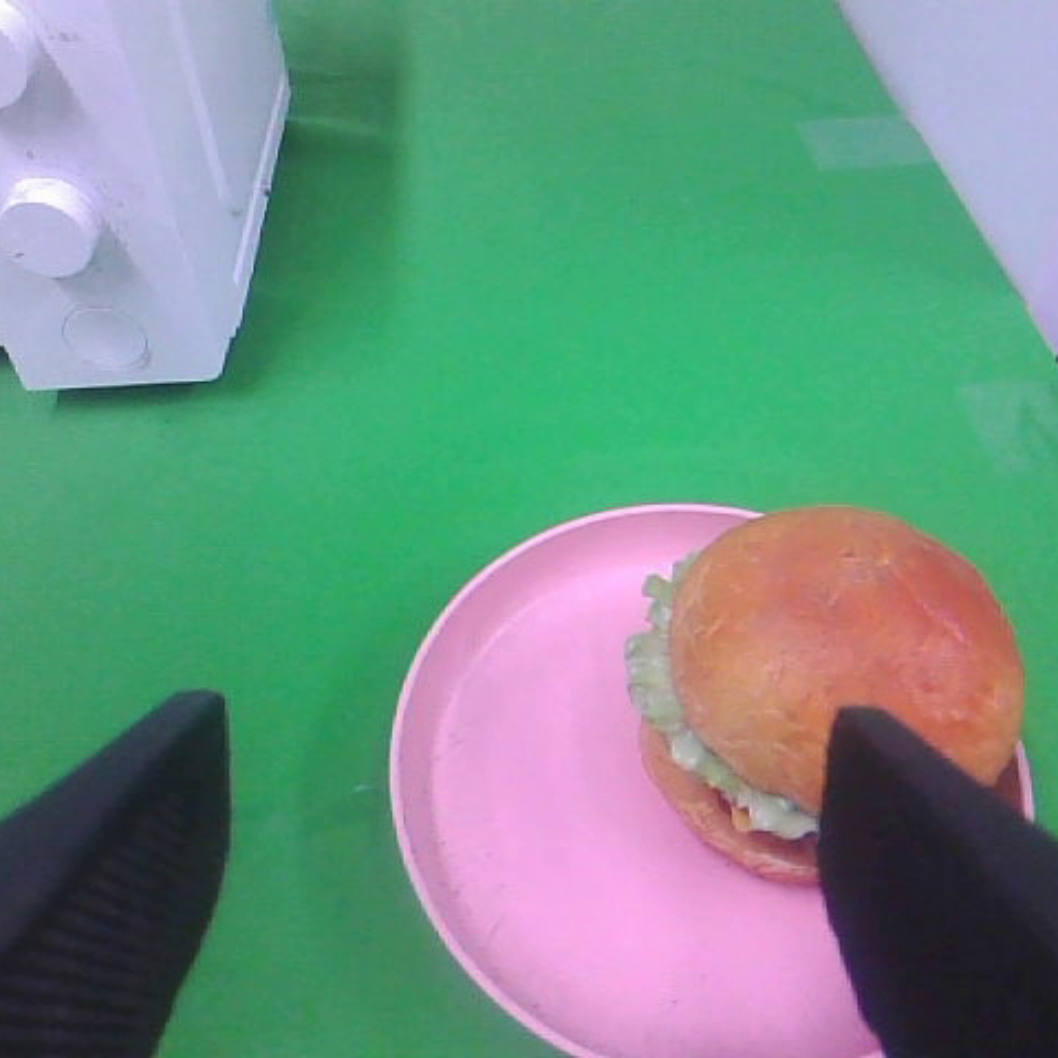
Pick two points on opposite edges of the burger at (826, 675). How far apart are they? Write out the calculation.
Actual size ≈ 12.3 cm
Endpoints: (647, 769), (991, 590)
Size in pixels = sqrt((991 - 647)^2 + (769 - 590)^2) = 388 px
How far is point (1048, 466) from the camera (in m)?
0.487
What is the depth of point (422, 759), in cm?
38.7
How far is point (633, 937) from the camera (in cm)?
35.2
